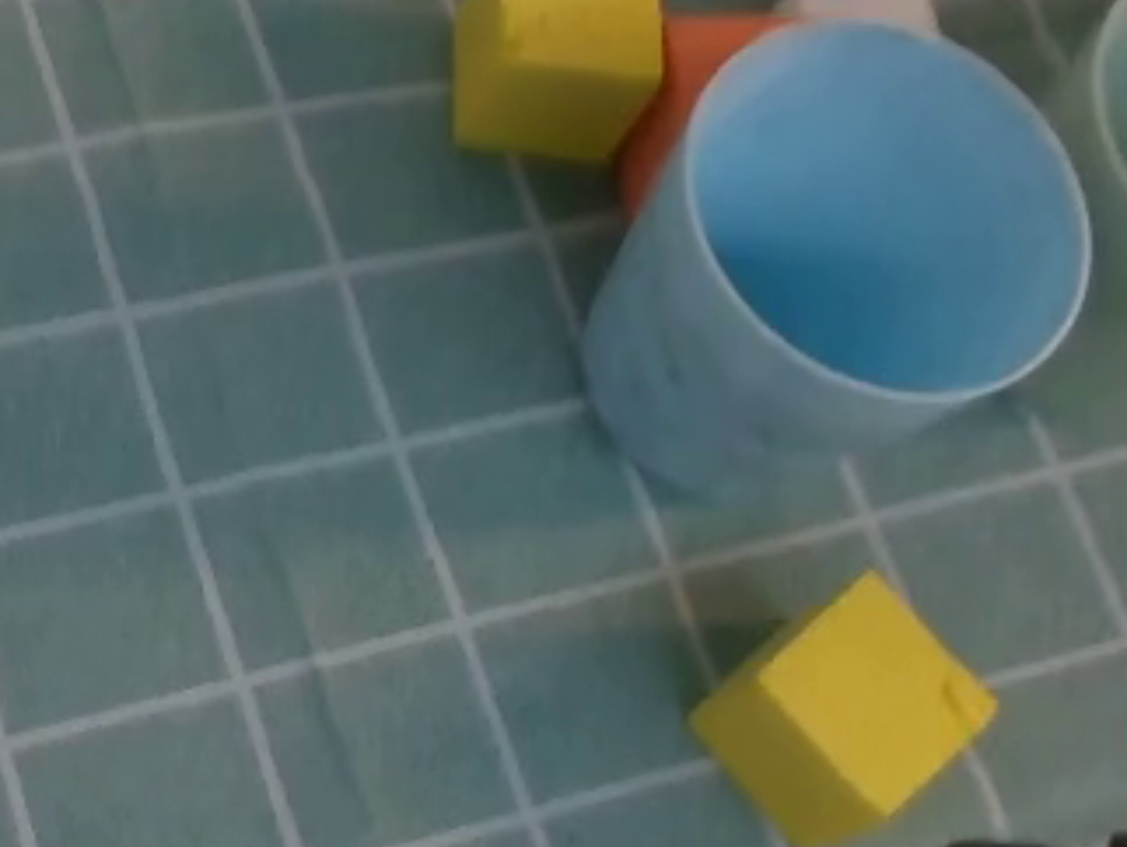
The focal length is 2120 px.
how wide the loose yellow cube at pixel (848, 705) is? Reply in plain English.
Around 4.8 cm, I'd say.

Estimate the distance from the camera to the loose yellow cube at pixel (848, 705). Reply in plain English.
The depth is 39.5 cm.

